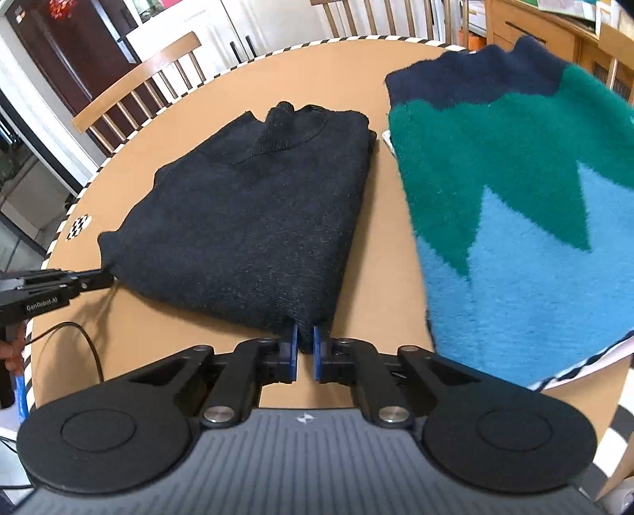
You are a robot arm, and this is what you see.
[request] What is the Euclidean distance between the spot at <190, 396> and the spot at <527, 404> (cm)? Digits only.
[reply] 8.8
[request] What is the Euclidean distance between the spot at <76, 344> and the spot at <557, 142> (cm)? Digits only.
[reply] 51.9
[request] What is the Euclidean distance between the spot at <245, 397> and the spot at <317, 20> (cm)? Digits only.
[reply] 128.2
[request] please estimate depth for the spot at <146, 475>
[cm] Digits only.
[reply] 3.8
[request] Which of these two is further from the camera: the spot at <317, 20>, the spot at <76, 344>?
[reply] spot at <317, 20>
[request] So which is further, the spot at <527, 404> or the spot at <557, 142>?
[reply] spot at <557, 142>
